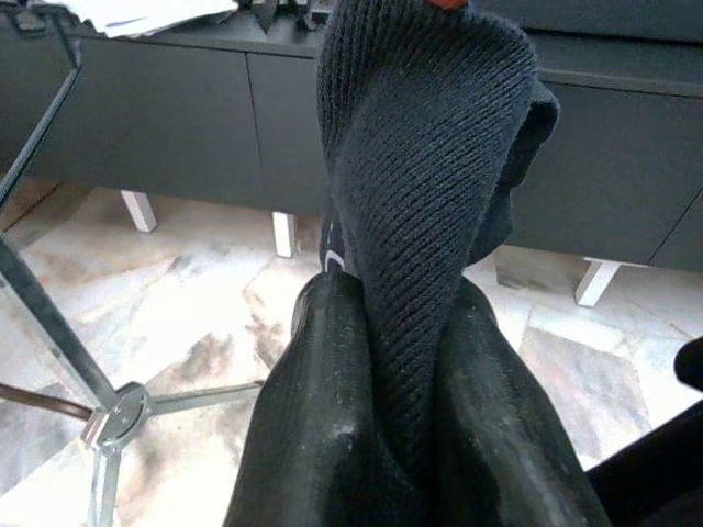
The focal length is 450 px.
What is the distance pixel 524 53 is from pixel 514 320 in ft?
3.192

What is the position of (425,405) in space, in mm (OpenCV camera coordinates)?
(10, 21, 64)

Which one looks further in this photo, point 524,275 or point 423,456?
point 524,275

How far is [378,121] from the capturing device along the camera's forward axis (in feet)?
0.233

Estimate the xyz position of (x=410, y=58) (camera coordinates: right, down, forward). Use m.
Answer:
(0.009, -0.032, 0.069)

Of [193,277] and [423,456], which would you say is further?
[193,277]

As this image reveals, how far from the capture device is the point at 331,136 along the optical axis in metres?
0.084

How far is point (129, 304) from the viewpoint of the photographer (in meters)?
0.965

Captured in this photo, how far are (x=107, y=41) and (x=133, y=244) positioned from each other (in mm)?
538

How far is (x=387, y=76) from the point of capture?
71mm

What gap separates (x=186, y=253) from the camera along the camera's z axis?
3.532 ft

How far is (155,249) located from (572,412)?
3.217 feet

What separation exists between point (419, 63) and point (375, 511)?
0.067 m

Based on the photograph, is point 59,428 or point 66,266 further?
point 66,266

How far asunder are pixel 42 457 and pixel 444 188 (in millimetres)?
924

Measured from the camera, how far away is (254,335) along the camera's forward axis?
0.916 m

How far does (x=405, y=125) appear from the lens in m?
0.068

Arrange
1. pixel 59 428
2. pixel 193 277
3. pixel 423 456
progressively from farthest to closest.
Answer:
1. pixel 193 277
2. pixel 59 428
3. pixel 423 456

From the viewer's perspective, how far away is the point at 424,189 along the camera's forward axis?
0.213 ft

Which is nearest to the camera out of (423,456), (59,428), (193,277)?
(423,456)

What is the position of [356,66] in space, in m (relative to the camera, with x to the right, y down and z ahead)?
(0.000, -0.033, 0.074)

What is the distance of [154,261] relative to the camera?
3.462 ft

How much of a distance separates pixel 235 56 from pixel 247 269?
0.510m
